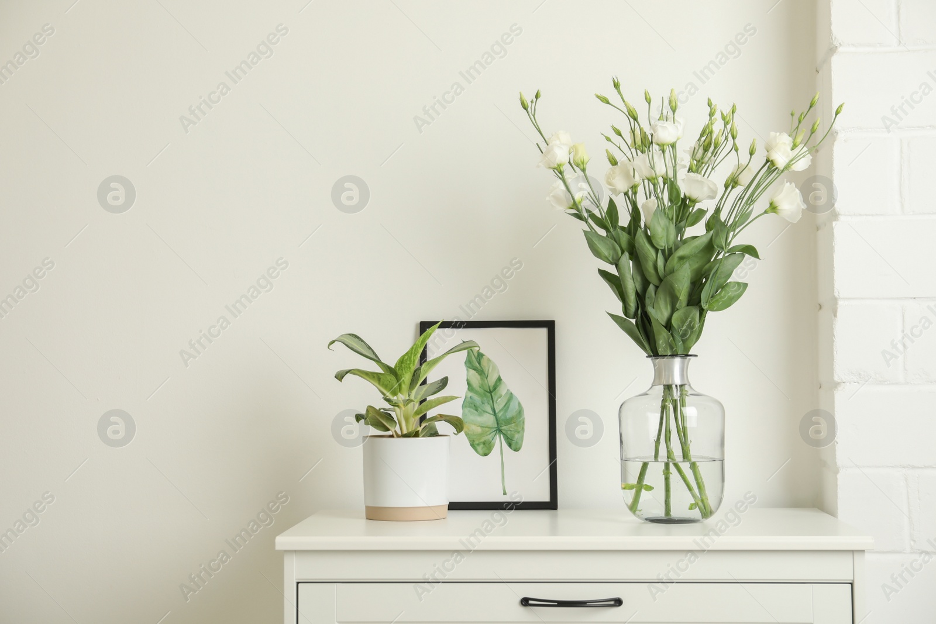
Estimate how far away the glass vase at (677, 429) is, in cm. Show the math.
Opposite edges: (671, 355), (670, 523)
Physical size ≈ 30.5 cm
Size in the image = sqrt((671 - 670)^2 + (523 - 355)^2) = 168 px
Focal length ≈ 660 px
Distance = focal length * physical size / size in the image = 660 * 30.5 / 168 = 119.8 cm
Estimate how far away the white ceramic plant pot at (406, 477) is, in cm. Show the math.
Opposite edges: (363, 475), (448, 475)
Physical size ≈ 16.0 cm
Size in the image = 448 - 363 = 85 px
Distance = focal length * physical size / size in the image = 660 * 16.0 / 85 = 124.2 cm
